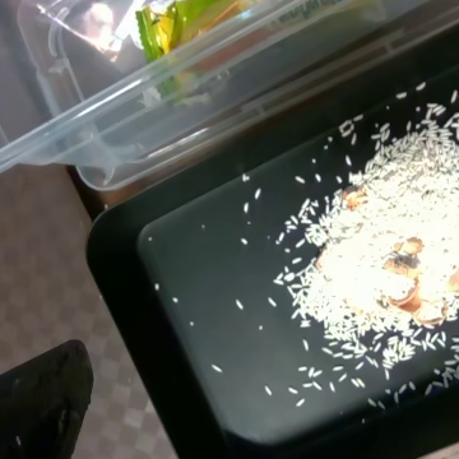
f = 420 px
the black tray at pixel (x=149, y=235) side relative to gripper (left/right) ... left
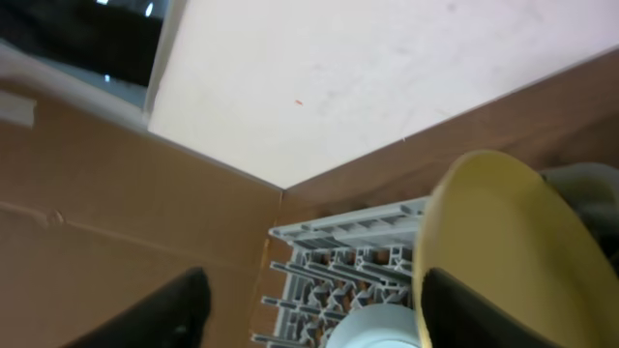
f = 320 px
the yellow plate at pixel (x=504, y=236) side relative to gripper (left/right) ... right
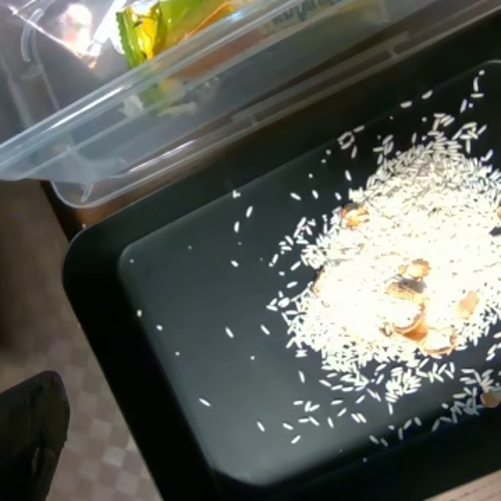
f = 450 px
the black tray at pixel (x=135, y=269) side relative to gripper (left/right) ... left
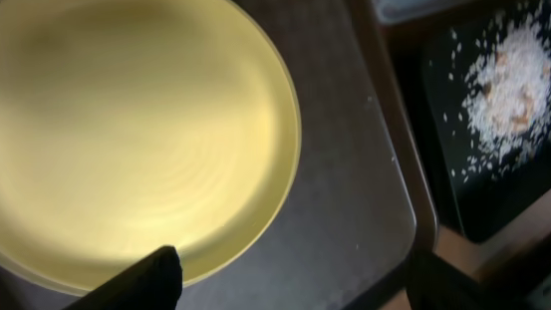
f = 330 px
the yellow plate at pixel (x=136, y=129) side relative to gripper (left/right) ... left
